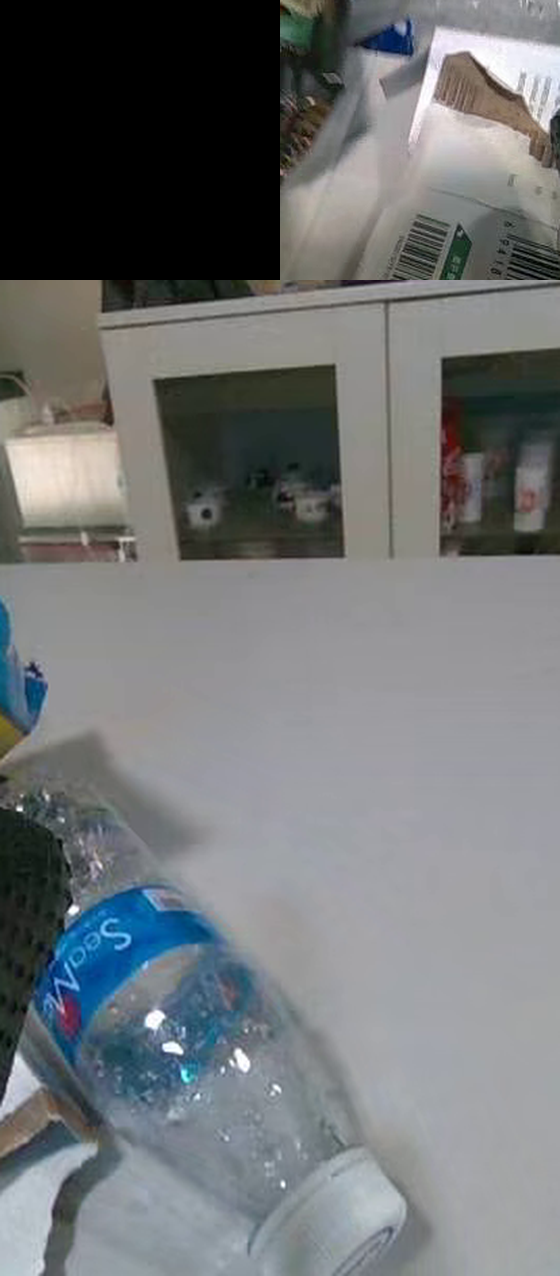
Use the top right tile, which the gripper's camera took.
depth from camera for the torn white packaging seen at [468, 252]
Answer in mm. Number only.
123
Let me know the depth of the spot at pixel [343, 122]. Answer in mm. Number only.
157
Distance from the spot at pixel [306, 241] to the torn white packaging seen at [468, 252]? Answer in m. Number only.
0.040
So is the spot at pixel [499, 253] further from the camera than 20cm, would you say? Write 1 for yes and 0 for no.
0
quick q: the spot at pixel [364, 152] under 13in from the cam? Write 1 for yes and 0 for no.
1
